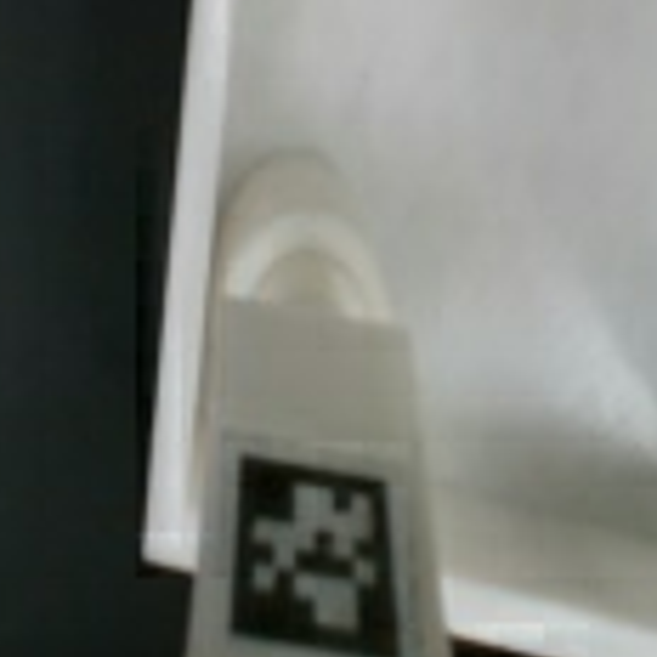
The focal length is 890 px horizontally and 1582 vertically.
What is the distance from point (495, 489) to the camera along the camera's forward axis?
0.654ft

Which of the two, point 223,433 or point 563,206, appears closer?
point 223,433

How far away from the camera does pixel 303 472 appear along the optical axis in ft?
0.39

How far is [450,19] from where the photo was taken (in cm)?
17.8

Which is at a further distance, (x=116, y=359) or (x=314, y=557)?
(x=116, y=359)

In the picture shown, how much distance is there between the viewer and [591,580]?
0.19m

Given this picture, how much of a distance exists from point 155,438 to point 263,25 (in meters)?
0.05

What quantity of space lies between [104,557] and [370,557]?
0.10m

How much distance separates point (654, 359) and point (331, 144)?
0.08m

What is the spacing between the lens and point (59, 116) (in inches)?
6.83

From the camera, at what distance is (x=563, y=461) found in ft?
0.66

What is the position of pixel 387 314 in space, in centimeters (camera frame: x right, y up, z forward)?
(1.1, 0.1, 16.3)

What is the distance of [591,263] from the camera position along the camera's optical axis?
0.632 feet

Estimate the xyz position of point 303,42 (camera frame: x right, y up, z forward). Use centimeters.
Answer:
(-0.5, 3.2, 17.5)

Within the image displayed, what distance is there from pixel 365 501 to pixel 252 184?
6.4cm

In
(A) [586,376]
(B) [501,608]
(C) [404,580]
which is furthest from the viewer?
(A) [586,376]

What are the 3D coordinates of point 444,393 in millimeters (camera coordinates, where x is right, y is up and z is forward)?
(25, -8, 194)

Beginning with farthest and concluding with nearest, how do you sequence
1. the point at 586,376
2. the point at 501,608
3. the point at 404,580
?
the point at 586,376, the point at 501,608, the point at 404,580

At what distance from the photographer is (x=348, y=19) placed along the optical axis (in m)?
0.17

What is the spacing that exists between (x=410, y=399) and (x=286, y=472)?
0.02m

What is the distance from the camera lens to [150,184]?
17.8 cm

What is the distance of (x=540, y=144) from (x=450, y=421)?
3.8cm
